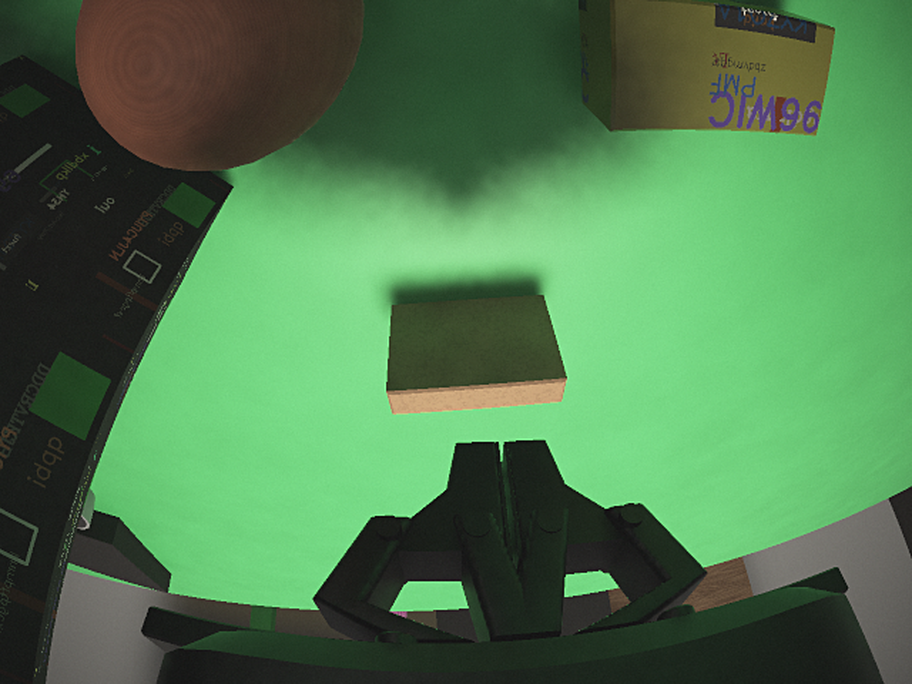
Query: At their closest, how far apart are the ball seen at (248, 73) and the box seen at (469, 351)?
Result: 0.07 m.
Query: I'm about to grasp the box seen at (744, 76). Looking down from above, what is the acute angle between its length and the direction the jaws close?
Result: 8°.
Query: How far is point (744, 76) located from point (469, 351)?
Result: 0.11 m.
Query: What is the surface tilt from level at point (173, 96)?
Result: 11°.
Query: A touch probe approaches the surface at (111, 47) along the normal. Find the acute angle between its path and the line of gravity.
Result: 12°.
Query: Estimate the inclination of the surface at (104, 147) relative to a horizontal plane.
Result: 90°.
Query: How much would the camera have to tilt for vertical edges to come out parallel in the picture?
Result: 43°.
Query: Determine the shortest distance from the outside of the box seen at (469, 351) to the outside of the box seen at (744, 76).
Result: 0.07 m.
